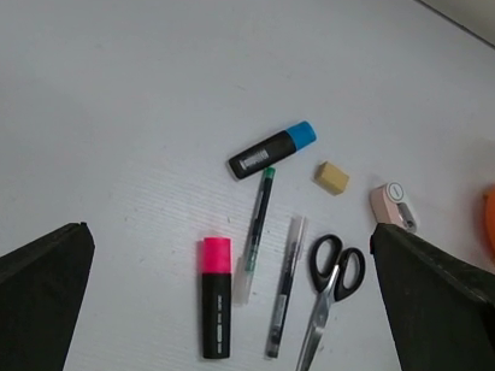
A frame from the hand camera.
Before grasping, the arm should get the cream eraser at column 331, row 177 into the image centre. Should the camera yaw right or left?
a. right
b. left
a
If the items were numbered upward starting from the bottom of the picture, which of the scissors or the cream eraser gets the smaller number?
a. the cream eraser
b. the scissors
b
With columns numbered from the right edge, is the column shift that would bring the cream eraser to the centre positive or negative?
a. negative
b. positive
b
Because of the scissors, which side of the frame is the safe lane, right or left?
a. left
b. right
a
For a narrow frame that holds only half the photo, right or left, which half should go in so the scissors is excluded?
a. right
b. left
b
